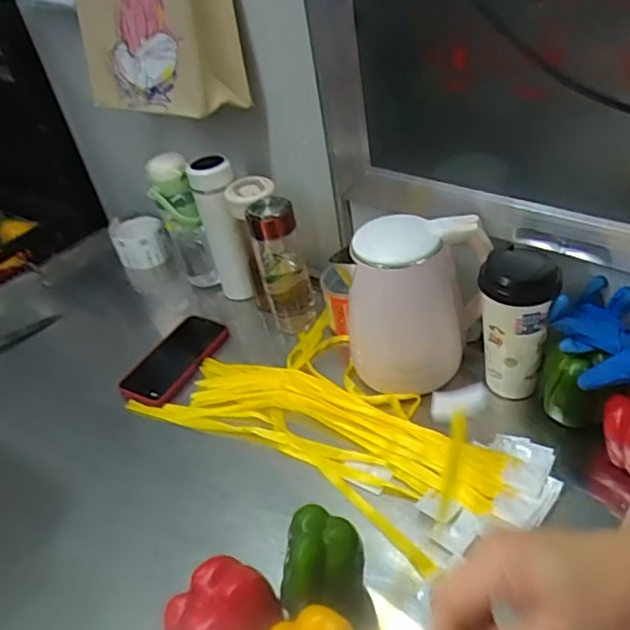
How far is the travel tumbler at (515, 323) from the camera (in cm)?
71.8
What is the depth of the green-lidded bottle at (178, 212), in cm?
94.9
